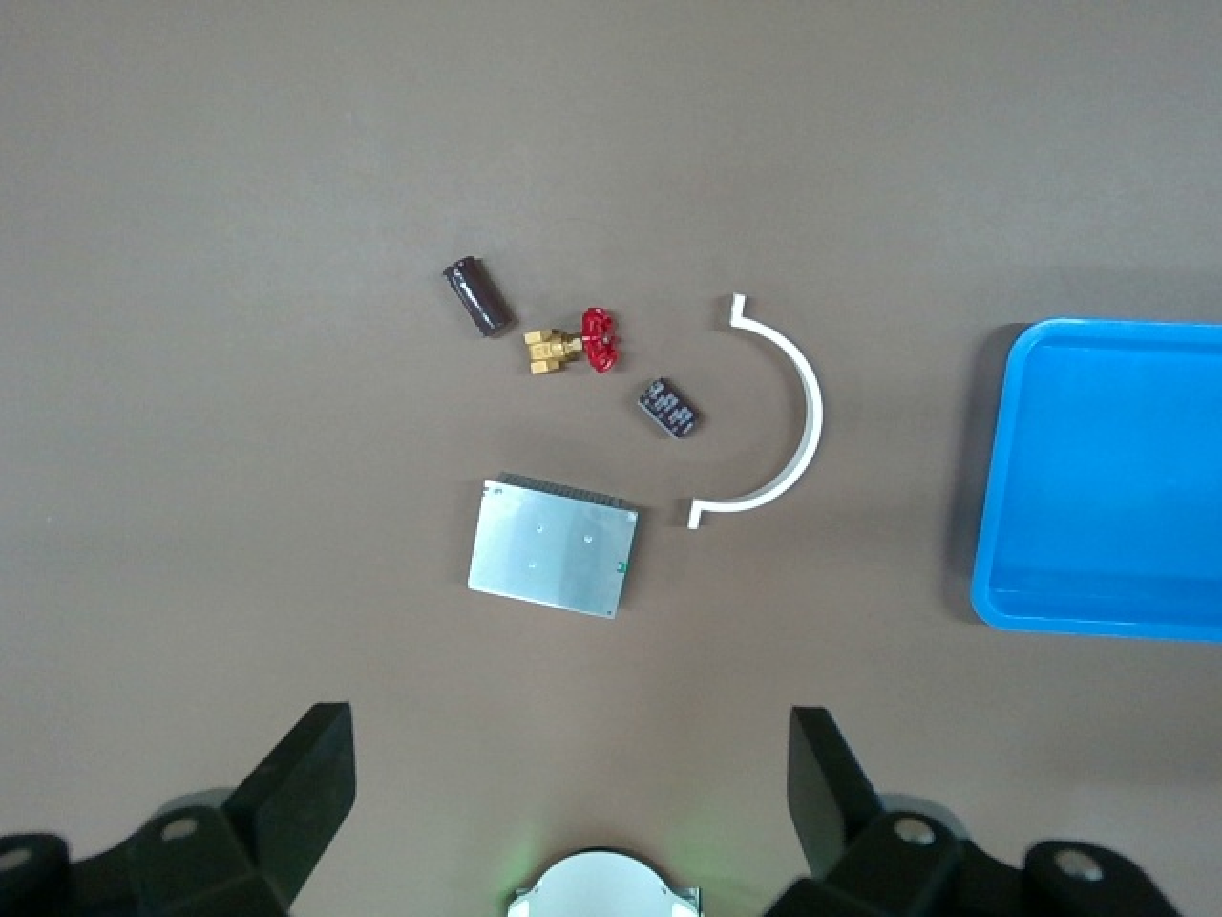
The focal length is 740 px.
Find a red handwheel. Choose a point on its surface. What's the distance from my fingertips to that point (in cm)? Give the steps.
Where the fingertips would meet: at (570, 746), depth ~ 16.4 cm
Red handwheel: at (596, 323), depth ~ 58.3 cm
Ahead = object depth - fingertip depth = 58.3 - 16.4 = 41.9 cm
Right of the fingertips ~ -0.6 cm
Down from the fingertips ~ -17.4 cm
Total distance = sqrt(ahead**2 + right**2 + down**2) = sqrt(41.9**2 + (-0.6)**2 + (-17.4)**2) = 45.4 cm
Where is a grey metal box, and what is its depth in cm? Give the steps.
Position in the image: (554, 543)
Edges: (478, 529), (628, 561)
Apparent size = sqrt((628 - 478)**2 + (561 - 529)**2) = 153 px
Actual size ~ 12.9 cm
Depth = focal length * actual size / apparent size = 740 * 12.9 / 153 = 62.4 cm
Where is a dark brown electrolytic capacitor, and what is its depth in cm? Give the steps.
Position in the image: (468, 277)
Edges: (458, 262), (502, 330)
Apparent size = sqrt((502 - 458)**2 + (330 - 262)**2) = 81 px
Actual size ~ 6.3 cm
Depth = focal length * actual size / apparent size = 740 * 6.3 / 81 = 57.6 cm
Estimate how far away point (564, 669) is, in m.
0.69
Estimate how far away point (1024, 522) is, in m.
0.64
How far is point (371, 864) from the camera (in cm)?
73.9
